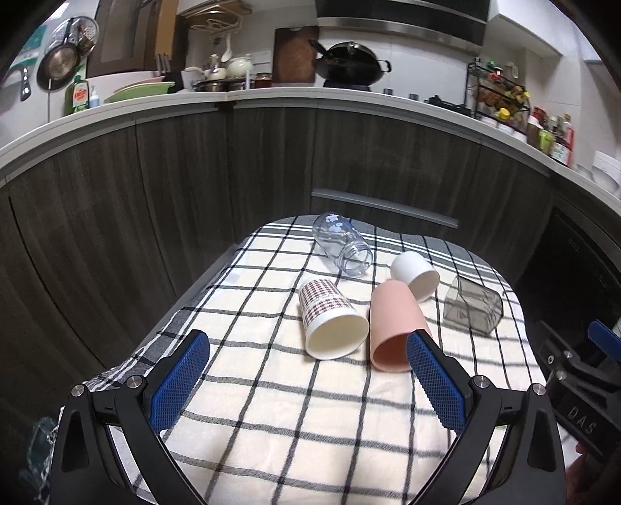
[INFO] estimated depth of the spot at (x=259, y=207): 39.4 in
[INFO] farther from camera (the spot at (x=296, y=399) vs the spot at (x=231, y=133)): The spot at (x=231, y=133)
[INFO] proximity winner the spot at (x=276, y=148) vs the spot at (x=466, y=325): The spot at (x=466, y=325)
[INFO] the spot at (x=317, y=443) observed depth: 7.2 in
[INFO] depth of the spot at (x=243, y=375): 9.5 in
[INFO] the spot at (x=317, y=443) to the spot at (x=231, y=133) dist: 39.9 in
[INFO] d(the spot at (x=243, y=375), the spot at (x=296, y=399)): 2.5 in
